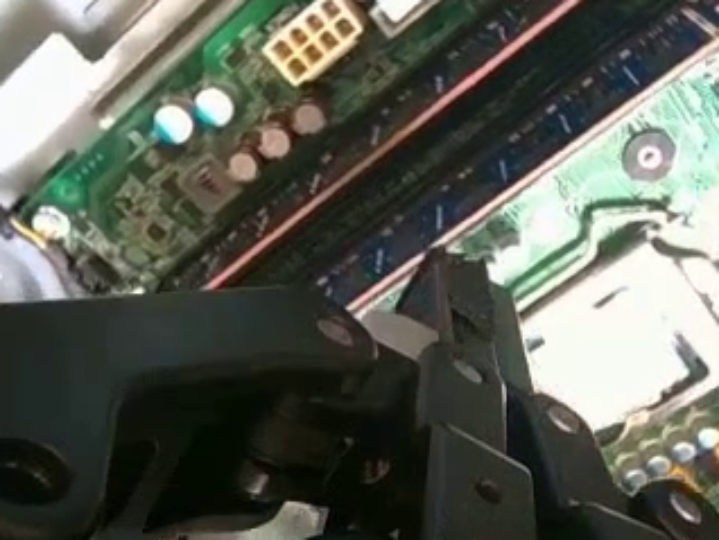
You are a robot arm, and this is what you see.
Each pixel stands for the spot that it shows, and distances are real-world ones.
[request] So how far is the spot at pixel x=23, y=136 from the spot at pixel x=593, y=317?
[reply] 14.1 cm.
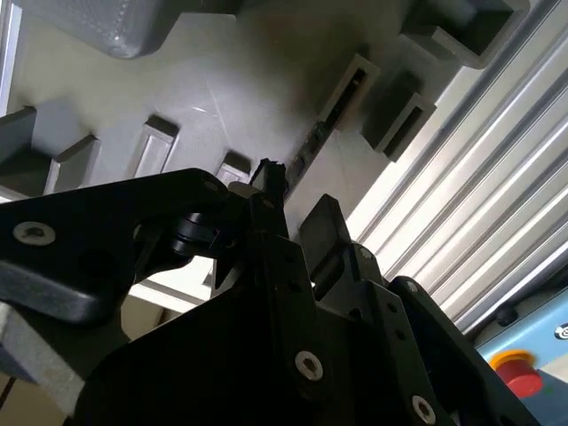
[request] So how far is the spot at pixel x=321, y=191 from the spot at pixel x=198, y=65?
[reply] 10.1 cm.
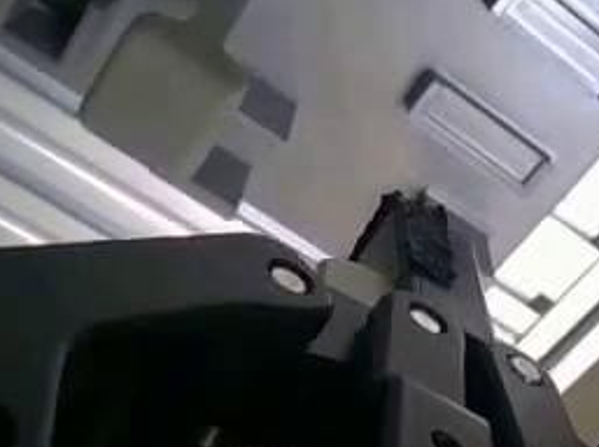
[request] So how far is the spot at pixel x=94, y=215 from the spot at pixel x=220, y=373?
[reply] 29.8 cm.
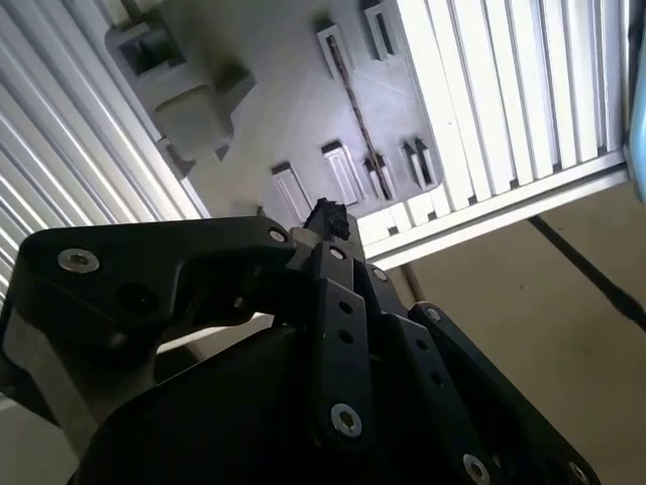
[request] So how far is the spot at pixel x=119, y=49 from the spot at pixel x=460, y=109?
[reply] 26.1 cm.
